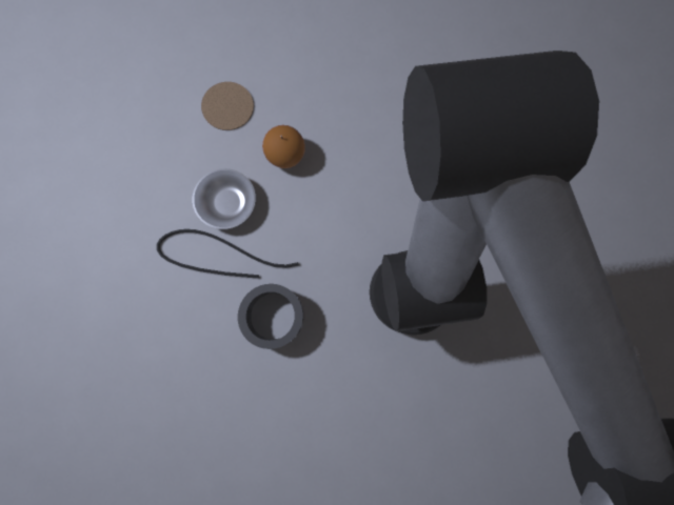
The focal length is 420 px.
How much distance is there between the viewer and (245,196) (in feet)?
2.383

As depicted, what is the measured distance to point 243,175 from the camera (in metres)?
0.711

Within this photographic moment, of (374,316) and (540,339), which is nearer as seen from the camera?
(540,339)

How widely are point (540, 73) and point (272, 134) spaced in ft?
1.545

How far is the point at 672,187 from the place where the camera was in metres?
0.766

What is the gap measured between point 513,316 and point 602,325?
352 millimetres

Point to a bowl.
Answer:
[223,198]

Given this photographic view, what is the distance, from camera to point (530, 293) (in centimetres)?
37.3

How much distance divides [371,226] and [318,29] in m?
0.392

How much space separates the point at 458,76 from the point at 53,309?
717 millimetres

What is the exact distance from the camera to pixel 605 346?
382 millimetres

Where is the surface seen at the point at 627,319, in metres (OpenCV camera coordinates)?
(0.503, 0.116, 0.725)

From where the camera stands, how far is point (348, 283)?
717 mm

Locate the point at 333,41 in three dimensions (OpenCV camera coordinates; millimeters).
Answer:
(-7, -398, 787)

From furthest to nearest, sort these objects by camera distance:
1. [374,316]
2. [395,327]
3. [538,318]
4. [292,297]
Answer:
1. [374,316]
2. [292,297]
3. [395,327]
4. [538,318]

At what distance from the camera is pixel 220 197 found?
28.67 inches

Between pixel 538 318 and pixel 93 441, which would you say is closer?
pixel 538 318

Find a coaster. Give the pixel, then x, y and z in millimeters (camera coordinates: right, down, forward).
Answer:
[226,105], at (-199, -266, 755)

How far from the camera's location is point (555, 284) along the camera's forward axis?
356 millimetres
